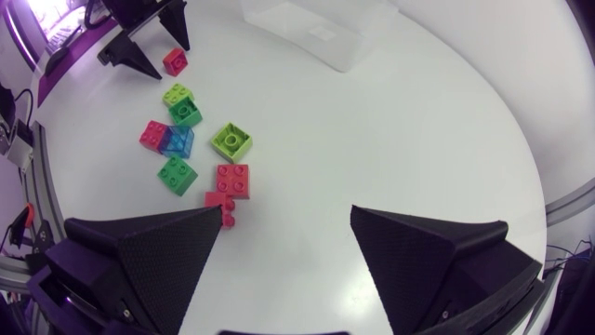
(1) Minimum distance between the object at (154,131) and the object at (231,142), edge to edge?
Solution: 6 cm.
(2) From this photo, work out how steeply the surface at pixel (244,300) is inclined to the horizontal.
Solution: 0 deg.
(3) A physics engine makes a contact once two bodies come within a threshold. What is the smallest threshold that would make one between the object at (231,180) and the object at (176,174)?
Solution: 3 cm.
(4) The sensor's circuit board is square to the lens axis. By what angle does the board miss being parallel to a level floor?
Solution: 22 deg.
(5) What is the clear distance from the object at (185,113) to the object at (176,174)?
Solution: 4 cm.
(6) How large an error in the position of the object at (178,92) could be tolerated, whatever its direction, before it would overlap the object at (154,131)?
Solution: 3 cm.
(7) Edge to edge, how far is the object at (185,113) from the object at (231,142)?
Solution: 4 cm.
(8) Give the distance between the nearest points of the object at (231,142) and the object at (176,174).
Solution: 3 cm.
